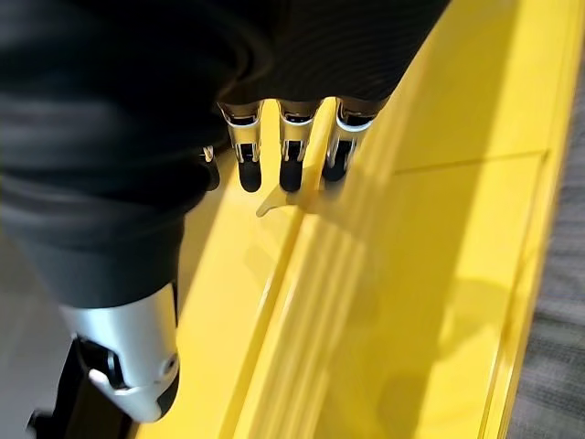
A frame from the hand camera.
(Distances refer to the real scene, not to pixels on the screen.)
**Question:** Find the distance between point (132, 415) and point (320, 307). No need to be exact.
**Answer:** 16 centimetres

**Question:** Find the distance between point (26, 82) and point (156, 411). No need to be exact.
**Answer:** 10 centimetres

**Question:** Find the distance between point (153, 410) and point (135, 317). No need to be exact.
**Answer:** 4 centimetres

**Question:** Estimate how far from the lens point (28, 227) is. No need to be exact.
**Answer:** 5 centimetres

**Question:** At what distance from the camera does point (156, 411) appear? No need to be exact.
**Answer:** 10 centimetres

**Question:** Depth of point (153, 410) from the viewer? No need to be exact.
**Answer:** 10 centimetres

